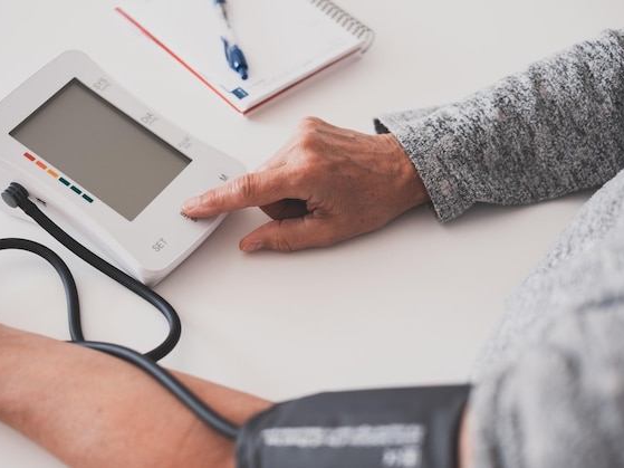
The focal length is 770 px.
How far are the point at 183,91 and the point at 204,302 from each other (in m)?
0.28

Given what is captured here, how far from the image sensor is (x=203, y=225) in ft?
2.46

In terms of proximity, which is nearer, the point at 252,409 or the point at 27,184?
the point at 252,409

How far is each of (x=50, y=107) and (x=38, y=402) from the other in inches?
11.8

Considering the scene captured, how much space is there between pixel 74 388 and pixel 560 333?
39cm

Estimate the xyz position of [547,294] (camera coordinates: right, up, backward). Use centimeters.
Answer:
(17, -4, -56)

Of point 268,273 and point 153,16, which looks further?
point 153,16

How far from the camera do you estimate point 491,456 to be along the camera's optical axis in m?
0.39

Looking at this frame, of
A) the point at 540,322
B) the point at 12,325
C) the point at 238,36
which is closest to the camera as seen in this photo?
the point at 540,322

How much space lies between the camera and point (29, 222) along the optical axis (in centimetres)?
77

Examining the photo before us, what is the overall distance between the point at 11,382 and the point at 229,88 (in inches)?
15.6

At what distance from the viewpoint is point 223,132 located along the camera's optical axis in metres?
0.85

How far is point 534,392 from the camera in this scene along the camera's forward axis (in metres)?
0.39

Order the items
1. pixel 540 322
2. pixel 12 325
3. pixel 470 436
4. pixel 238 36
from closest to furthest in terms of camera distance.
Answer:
pixel 470 436
pixel 540 322
pixel 12 325
pixel 238 36

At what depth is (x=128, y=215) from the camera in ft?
2.41

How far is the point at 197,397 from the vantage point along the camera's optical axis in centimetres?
60

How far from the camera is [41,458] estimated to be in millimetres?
620

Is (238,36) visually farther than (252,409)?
Yes

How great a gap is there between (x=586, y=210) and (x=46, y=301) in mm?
501

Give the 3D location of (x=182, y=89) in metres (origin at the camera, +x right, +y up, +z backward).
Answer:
(-0.15, 0.16, -0.88)

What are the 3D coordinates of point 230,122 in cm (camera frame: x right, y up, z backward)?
(-9, 12, -86)

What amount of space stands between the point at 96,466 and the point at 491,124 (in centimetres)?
50

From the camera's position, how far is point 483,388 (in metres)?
0.41
